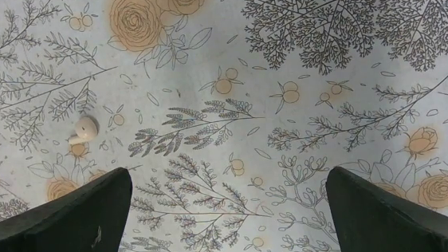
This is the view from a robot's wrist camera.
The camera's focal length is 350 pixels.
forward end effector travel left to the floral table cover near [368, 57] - 9.6 centimetres
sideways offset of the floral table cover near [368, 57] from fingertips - Right: 8.9 centimetres
